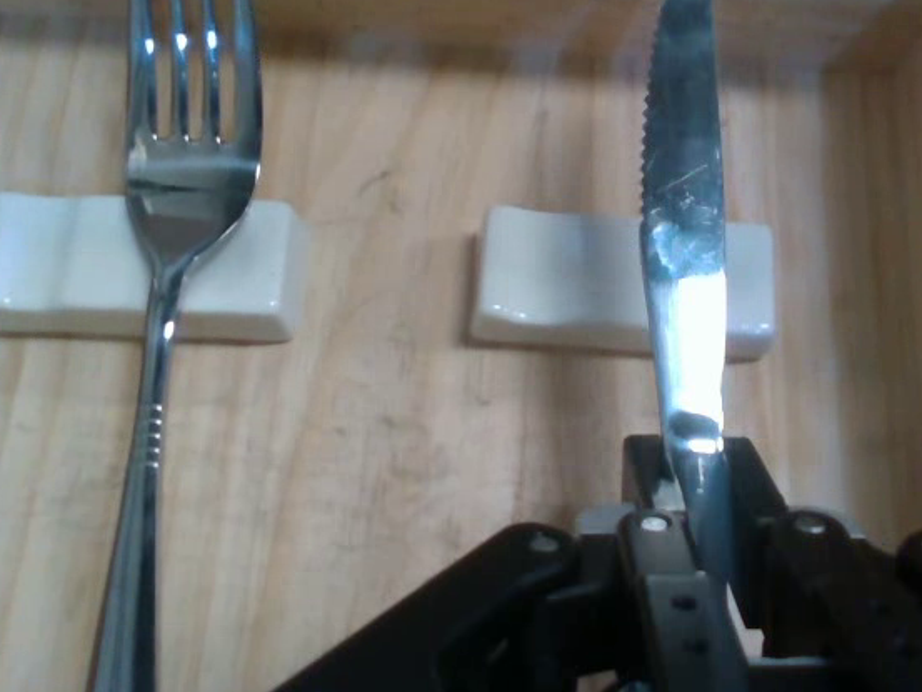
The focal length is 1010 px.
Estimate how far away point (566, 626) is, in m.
0.131
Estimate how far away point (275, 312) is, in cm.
24.2
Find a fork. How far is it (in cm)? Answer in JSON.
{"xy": [192, 182], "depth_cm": 24.6}
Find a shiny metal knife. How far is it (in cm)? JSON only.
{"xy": [684, 274], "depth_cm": 17.8}
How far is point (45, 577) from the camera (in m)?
0.232
